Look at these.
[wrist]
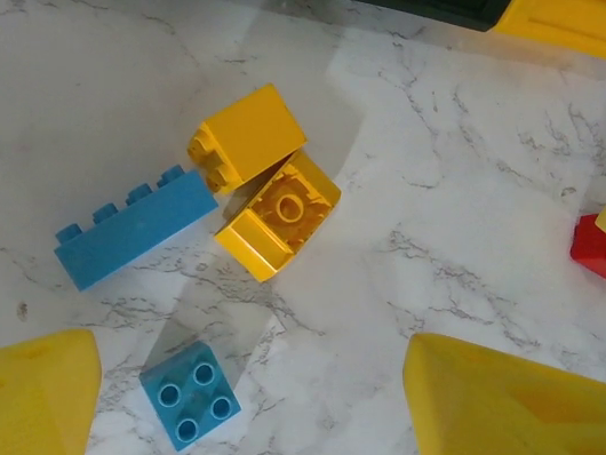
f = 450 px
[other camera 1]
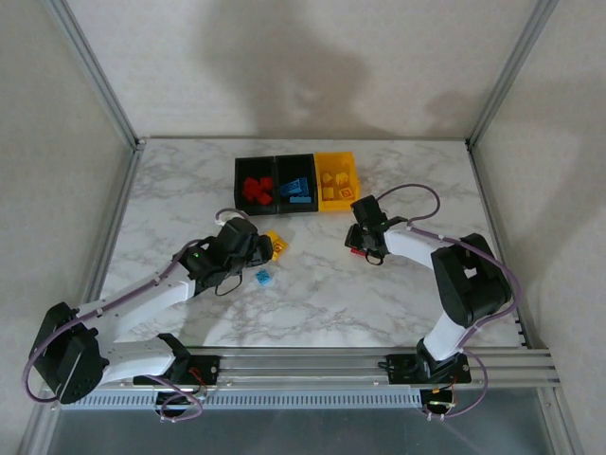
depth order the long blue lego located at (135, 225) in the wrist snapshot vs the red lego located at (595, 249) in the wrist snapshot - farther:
the red lego
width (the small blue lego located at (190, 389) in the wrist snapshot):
3.2 cm
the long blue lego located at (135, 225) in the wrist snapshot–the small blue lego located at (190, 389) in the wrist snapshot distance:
7.2 cm
